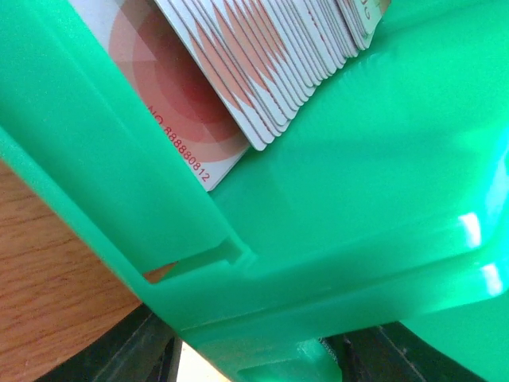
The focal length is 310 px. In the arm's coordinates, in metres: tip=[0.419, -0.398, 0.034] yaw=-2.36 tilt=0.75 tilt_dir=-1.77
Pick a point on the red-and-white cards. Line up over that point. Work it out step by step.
Red-and-white cards: pixel (239, 72)
Spot straight below the gripper: (256, 305)
Gap right in the image ≈ 0.000 m
Gap up in the image ≈ 0.072 m
Image right, in the arm's axes = (cos(yaw), sin(yaw)) = (cos(-2.36), sin(-2.36)) = (-0.710, -0.704)
Image up, in the arm's axes = (-sin(yaw), cos(yaw)) = (0.704, -0.710)
Move = gap right × image right + gap up × image up = 0.000 × (-0.710, -0.704) + 0.072 × (0.704, -0.710) = (0.051, -0.051) m
Goal = tip + move = (0.419, -0.398) + (0.051, -0.051) = (0.470, -0.449) m
Distance to move = √(0.051² + (-0.051)²) = 0.072 m
Lined up to begin with (within 0.02 m)? 0.072 ≥ 0.02, so no
